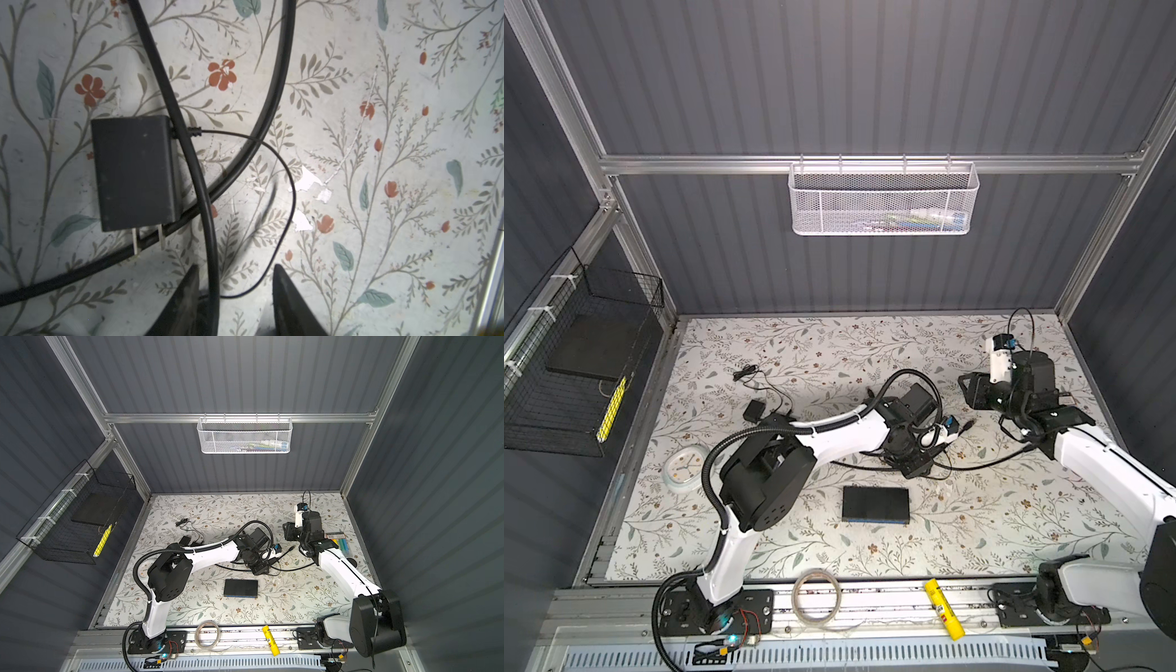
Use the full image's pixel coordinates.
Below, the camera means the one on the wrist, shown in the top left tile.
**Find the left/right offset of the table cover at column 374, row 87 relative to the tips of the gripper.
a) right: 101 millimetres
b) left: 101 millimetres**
a

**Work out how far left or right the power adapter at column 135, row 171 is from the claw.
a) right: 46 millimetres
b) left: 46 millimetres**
b

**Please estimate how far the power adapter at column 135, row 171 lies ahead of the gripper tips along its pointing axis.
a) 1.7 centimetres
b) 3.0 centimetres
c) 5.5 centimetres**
a

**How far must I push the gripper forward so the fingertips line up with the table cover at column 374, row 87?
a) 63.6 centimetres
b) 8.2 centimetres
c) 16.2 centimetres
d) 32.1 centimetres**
b

